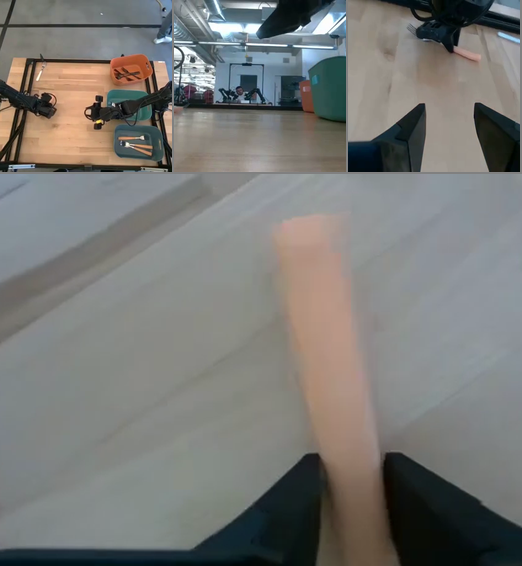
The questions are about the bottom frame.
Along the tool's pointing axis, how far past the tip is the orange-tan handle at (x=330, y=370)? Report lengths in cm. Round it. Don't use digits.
One centimetre

